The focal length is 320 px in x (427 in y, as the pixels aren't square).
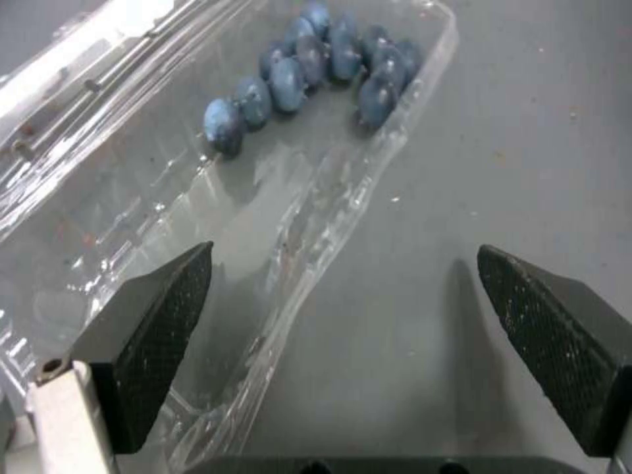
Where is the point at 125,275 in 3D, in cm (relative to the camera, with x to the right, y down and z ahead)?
(-7.8, 1.1, 12.9)

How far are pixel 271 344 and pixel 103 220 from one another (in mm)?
91

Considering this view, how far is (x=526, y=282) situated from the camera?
9.1cm

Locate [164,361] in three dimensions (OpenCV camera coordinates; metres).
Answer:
(-0.043, 0.025, 0.088)

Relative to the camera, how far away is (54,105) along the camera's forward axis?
0.595ft

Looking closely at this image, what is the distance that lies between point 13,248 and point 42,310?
0.03 metres

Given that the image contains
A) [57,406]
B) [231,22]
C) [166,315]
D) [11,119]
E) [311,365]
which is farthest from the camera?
[231,22]

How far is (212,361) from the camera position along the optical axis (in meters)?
0.11

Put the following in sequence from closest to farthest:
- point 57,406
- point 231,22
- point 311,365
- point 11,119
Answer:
point 57,406
point 311,365
point 11,119
point 231,22

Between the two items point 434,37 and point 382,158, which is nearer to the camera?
point 382,158

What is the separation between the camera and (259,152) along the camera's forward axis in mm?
159

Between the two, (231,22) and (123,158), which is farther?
(231,22)

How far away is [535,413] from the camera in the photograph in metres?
0.10

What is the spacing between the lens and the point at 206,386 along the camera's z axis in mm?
108

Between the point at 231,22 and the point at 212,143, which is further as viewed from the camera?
the point at 231,22

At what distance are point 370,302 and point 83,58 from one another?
0.710 feet

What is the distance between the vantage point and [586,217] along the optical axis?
13.6 centimetres

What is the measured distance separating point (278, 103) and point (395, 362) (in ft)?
0.37

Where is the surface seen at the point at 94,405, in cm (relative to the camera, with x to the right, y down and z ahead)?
(-4.7, 2.6, 6.6)

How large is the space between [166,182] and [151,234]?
0.077 ft

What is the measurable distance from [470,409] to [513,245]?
2.24 inches

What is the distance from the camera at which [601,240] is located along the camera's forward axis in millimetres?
131

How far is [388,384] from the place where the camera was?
10.7 centimetres
